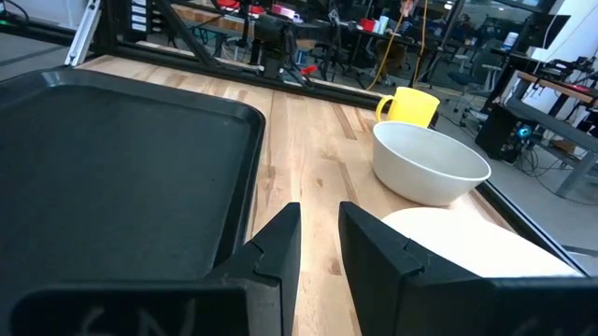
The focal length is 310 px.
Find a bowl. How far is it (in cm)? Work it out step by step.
Location: (434, 181)
Endpoints: (373, 145), (474, 187)
Size in the image = √((474 - 373)² + (187 - 145)²) = 109 px
Physical size ≈ 13.0 cm
Depth = focal length · physical size / size in the image = 310 · 13.0 / 109 = 37.0 cm
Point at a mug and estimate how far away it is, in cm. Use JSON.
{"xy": [414, 104], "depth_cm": 57.1}
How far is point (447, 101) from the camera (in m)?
4.778
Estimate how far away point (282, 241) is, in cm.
7.5
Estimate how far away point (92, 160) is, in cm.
33.4
